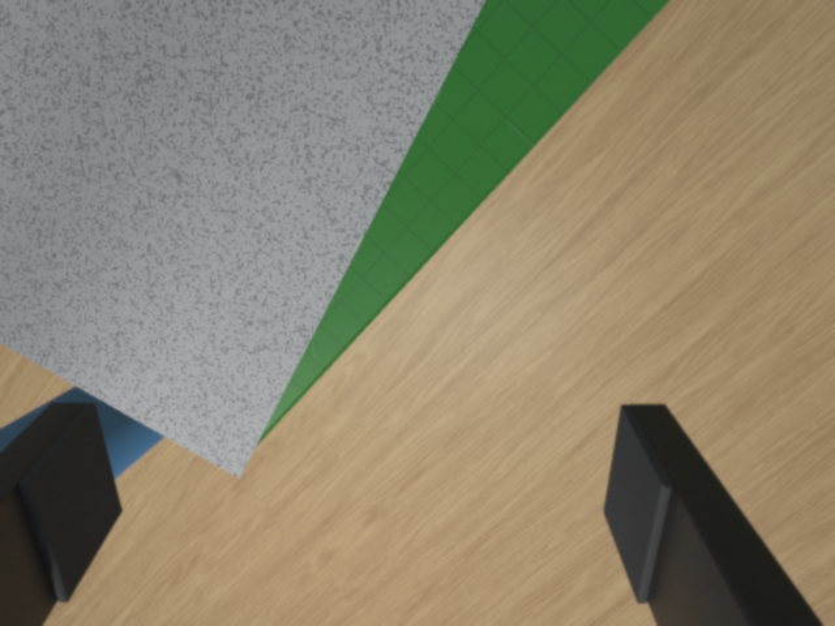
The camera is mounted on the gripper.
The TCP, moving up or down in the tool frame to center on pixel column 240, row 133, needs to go 0.020 m up.
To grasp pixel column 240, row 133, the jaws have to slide left.
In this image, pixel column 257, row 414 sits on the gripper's left.
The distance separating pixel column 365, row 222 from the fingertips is 0.212 m.
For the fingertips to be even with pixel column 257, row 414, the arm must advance 0.202 m.
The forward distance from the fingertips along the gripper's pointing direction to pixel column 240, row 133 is 0.227 m.
